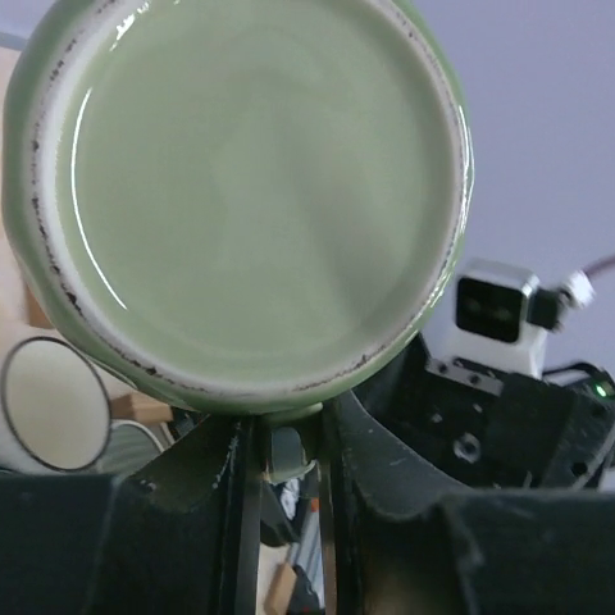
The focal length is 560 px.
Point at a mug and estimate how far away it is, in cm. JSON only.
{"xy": [237, 173], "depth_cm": 9.0}
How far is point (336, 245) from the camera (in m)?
0.094
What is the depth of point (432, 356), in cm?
34.6
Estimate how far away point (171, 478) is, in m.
0.076
